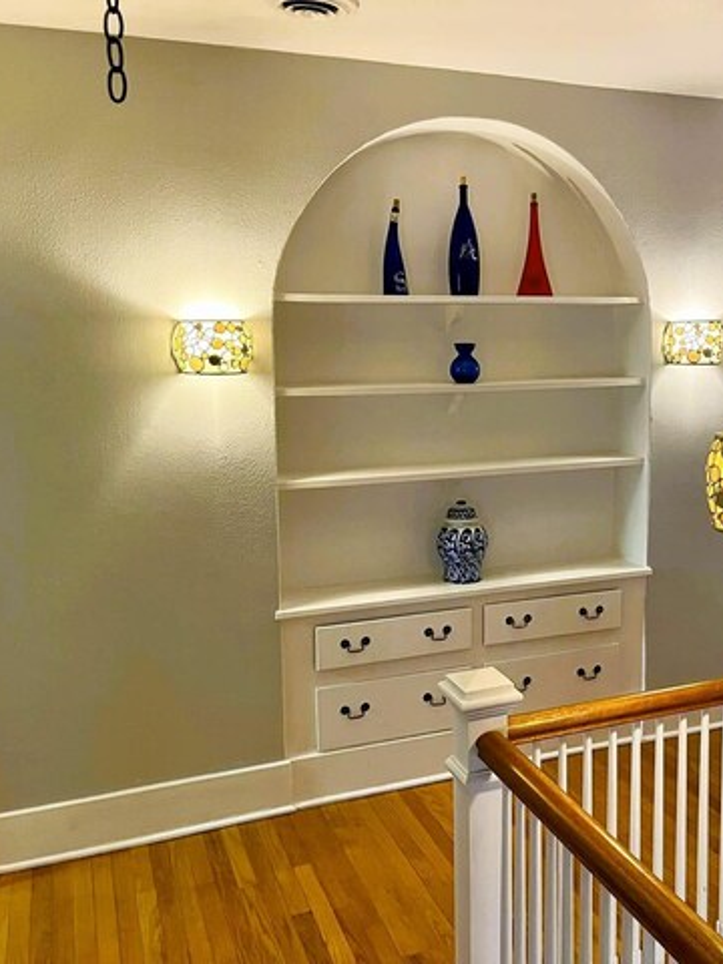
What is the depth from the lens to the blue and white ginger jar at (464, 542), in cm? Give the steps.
Opposite edges: (461, 499), (461, 585)
Real size across the view: about 31.7 cm
Apparent size = 585 - 499 = 86 px
Focal length: about 970 px
Depth = focal length * real size / apparent size = 970 * 31.7 / 86 = 357.5 cm
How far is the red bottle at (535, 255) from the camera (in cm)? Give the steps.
Opposite edges: (535, 193), (535, 297)
Real size across the view: about 38.9 cm
Apparent size = 297 - 193 = 104 px
Depth = focal length * real size / apparent size = 970 * 38.9 / 104 = 362.8 cm
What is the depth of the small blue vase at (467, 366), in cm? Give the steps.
Opposite edges: (465, 341), (465, 384)
Real size across the view: about 15.8 cm
Apparent size = 384 - 341 = 43 px
Depth = focal length * real size / apparent size = 970 * 15.8 / 43 = 356.4 cm
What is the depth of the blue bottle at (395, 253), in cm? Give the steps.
Opposite edges: (393, 199), (401, 296)
Real size across the view: about 34.3 cm
Apparent size = sqrt((401 - 393)^2 + (296 - 199)^2) = 97 px
Depth = focal length * real size / apparent size = 970 * 34.3 / 97 = 343.0 cm
